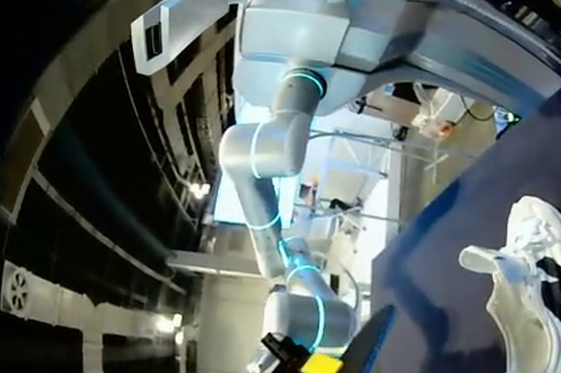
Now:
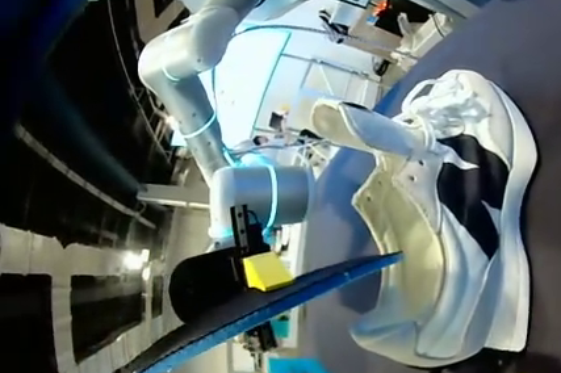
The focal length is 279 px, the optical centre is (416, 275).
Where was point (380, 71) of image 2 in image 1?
[400, 137]
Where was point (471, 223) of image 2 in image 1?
[560, 315]
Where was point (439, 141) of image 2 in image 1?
[536, 266]
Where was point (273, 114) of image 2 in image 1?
[302, 186]
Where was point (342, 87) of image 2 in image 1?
[366, 157]
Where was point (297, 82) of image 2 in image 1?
[324, 154]
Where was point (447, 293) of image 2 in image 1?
[552, 360]
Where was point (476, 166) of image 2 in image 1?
[557, 279]
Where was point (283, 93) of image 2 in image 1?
[311, 167]
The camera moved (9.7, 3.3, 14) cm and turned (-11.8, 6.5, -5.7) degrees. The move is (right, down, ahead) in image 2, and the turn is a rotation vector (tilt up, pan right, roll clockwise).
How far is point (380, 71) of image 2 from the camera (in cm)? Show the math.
In image 1: (400, 137)
Lens distortion: too large to triangulate
Estimated depth ≈ 280.7 cm
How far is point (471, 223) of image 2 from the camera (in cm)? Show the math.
In image 1: (560, 315)
Lens distortion: too large to triangulate
Estimated depth ≈ 17.8 cm
